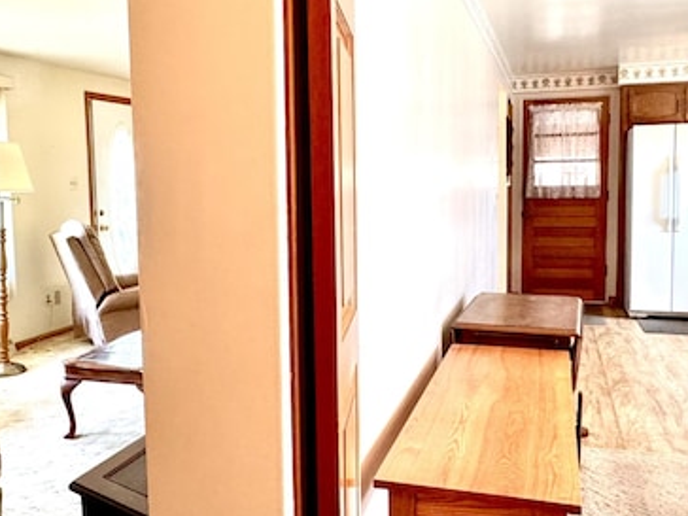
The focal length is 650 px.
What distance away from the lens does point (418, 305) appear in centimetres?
211

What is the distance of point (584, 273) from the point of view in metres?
6.55

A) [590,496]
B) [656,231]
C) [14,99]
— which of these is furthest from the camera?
[656,231]

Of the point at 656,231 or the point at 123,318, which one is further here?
the point at 656,231

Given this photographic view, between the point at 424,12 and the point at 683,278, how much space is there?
4.72m

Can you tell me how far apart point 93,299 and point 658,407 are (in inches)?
138

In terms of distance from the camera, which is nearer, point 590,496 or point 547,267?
point 590,496

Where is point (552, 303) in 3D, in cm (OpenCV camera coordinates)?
(94, 20, 299)

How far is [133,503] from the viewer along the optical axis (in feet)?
3.98

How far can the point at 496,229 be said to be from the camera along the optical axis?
508 cm

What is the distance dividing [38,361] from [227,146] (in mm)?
4462

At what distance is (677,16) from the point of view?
13.7 ft

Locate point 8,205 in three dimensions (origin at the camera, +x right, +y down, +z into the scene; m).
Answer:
(-2.56, -0.40, 4.82)

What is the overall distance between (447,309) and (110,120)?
4.47 meters

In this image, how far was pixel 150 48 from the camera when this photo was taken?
845mm

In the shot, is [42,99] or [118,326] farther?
[42,99]

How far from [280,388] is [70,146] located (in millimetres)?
5292

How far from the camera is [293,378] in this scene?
0.88 meters

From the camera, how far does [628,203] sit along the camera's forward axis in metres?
6.01

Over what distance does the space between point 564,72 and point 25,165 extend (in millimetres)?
4950

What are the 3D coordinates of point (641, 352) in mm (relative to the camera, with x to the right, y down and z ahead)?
(2188, 693, 4945)

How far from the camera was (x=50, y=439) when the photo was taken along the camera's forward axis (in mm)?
3254

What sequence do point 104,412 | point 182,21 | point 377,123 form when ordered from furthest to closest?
point 104,412 → point 377,123 → point 182,21
